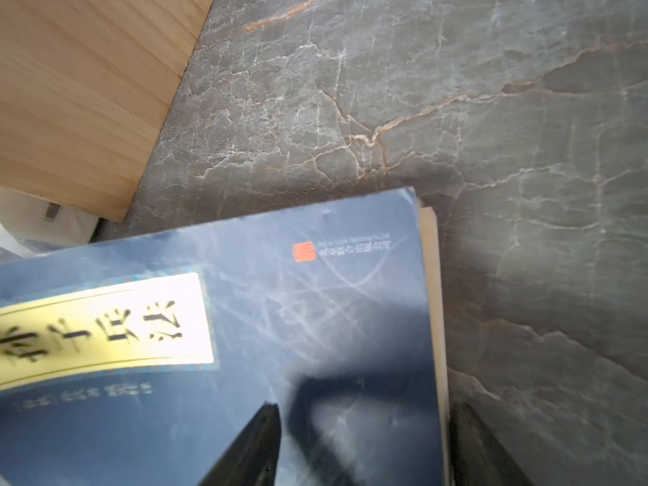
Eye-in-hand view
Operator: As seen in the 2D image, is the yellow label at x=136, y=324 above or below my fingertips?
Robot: In the 2D image, the yellow label at x=136, y=324 is above the fingertips.
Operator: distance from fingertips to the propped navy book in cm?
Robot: The propped navy book is 9.5 cm away.
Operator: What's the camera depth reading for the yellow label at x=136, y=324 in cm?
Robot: 11.1 cm, roughly.
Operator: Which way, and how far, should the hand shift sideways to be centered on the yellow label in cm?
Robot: Roughly 7.9 cm to the left for the yellow label.
